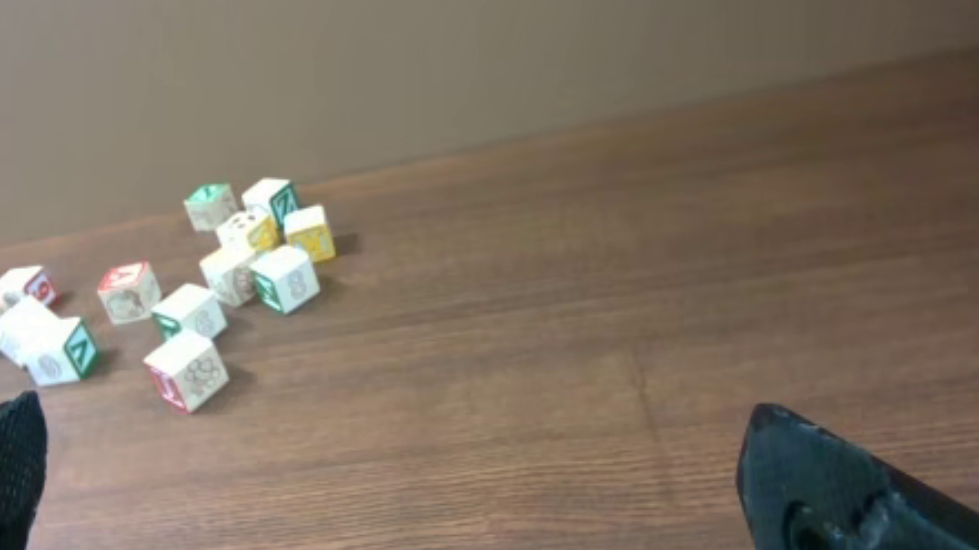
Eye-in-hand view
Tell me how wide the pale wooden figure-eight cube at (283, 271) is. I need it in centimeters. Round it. 4
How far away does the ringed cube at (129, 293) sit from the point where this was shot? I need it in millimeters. 496
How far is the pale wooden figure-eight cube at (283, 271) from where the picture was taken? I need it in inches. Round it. 18
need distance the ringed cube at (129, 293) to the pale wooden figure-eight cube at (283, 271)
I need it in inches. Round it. 5
